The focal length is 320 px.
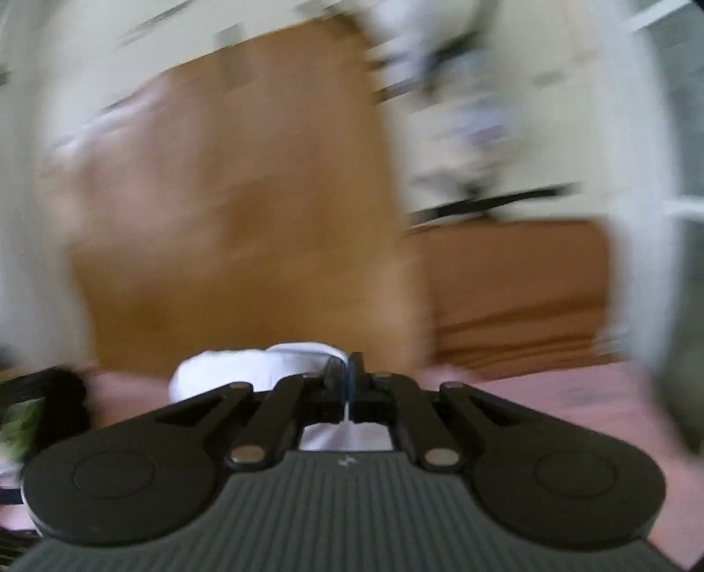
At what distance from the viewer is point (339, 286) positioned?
418 mm

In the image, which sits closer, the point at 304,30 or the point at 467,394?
the point at 467,394

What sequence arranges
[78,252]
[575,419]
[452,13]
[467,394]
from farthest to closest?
[78,252], [452,13], [575,419], [467,394]

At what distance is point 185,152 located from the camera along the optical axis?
412mm

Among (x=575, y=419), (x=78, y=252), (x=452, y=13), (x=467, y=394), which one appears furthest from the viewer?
(x=78, y=252)

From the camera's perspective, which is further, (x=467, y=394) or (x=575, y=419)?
(x=575, y=419)

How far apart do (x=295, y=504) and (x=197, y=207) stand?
457 millimetres

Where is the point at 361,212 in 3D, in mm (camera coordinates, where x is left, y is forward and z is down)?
(-21, 389, -80)

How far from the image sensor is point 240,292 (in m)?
0.447

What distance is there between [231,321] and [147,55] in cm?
54.5

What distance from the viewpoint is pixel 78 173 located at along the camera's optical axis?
447 mm

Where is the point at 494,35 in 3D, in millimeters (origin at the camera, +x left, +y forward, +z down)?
(-224, 343, -361)

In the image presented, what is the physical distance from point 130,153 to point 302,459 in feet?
1.840

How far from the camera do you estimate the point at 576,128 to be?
34.8 cm

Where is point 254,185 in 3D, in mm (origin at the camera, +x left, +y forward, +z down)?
(117, 406, -122)

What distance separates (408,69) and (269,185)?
24.5 cm

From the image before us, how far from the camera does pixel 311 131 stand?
14.99 inches

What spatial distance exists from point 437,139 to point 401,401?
39.4 centimetres

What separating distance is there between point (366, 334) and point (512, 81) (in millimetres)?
416

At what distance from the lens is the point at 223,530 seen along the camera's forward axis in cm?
3.5

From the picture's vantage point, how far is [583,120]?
34.3 centimetres

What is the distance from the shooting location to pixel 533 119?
14.14 inches

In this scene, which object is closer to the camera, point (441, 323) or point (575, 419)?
point (575, 419)
